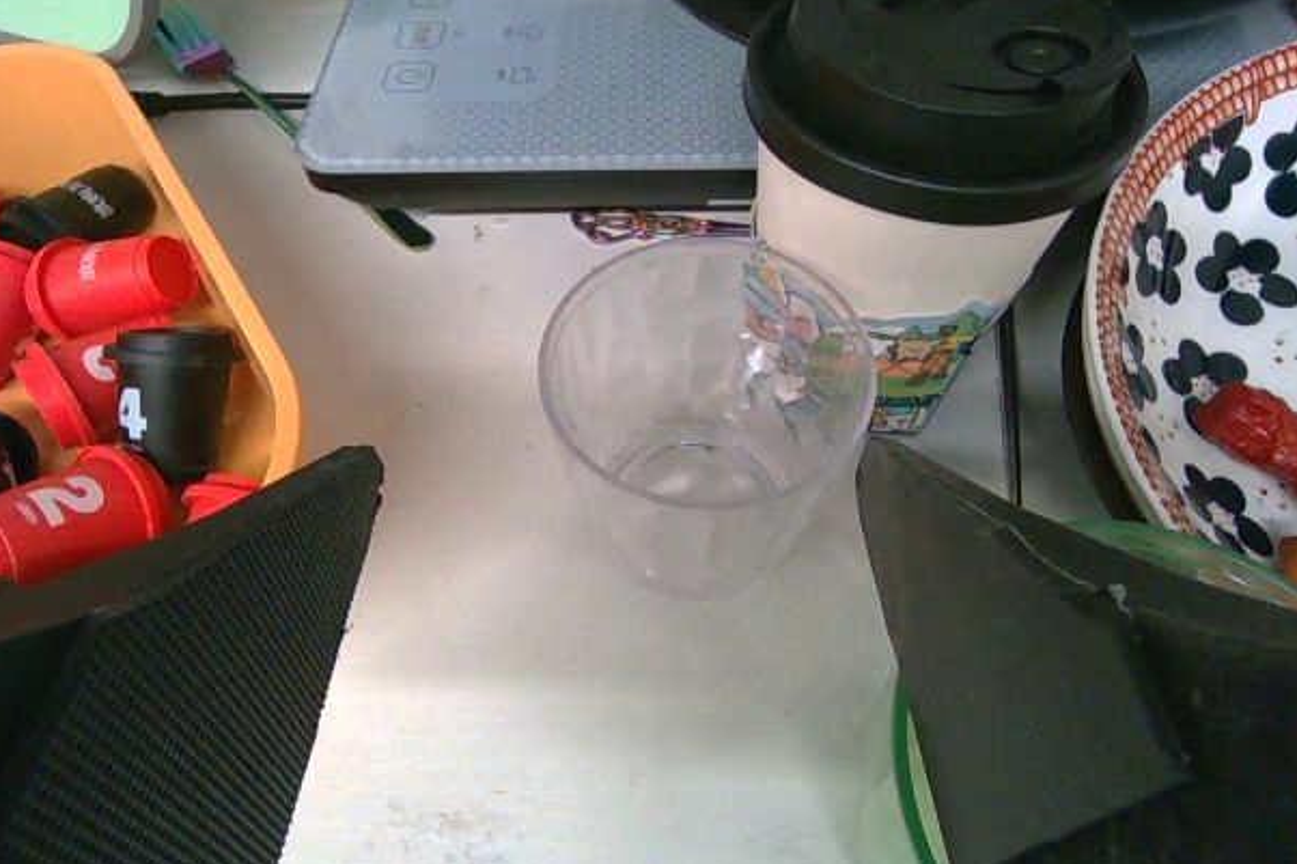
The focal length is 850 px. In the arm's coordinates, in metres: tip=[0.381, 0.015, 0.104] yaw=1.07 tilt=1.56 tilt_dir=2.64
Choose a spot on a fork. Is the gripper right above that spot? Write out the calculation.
Fork: at (197, 52)
Spot straight below the gripper: (615, 657)
Offset right in the image ≈ -0.186 m
Offset up in the image ≈ 0.261 m
Image right, in the arm's axes = (cos(yaw), sin(yaw)) = (cos(1.07), sin(1.07)) = (0.480, 0.877)
Image up, in the arm's axes = (-sin(yaw), cos(yaw)) = (-0.877, 0.480)
Move = offset right · image right + offset up · image up = -0.186 · (0.480, 0.877) + 0.261 · (-0.877, 0.480) = (-0.318, -0.038) m
Goal = tip + move = (0.381, 0.015) + (-0.318, -0.038) = (0.063, -0.023) m
Distance to move = √((-0.318)² + (-0.038)²) = 0.320 m
Lined up (within 0.02 m)? 0.320 ≥ 0.02, so no
